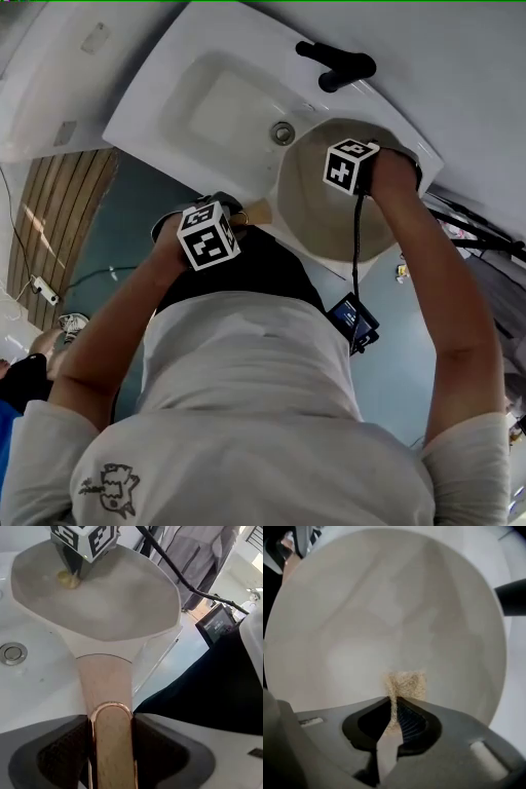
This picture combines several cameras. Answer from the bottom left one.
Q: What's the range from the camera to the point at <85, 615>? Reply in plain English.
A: Approximately 26.0 centimeters.
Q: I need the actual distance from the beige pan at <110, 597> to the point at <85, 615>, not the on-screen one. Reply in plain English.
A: Estimated: 8.1 centimeters.
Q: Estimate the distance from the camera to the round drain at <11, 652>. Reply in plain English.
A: The camera is 19.2 centimeters from the round drain at <11, 652>.
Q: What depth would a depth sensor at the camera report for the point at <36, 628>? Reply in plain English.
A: I'd estimate 23.7 centimeters.
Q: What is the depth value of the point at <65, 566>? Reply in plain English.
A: 23.9 centimeters, roughly.
